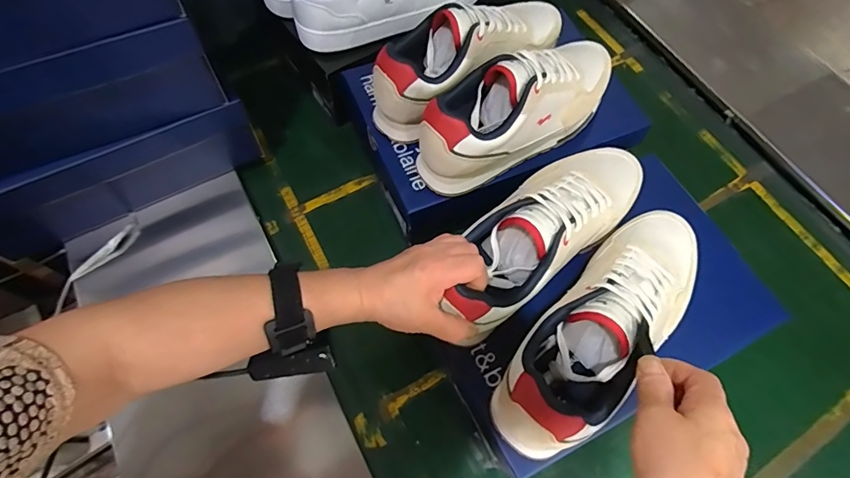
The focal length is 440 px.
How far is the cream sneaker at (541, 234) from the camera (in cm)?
43.8
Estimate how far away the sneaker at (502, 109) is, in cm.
51.0
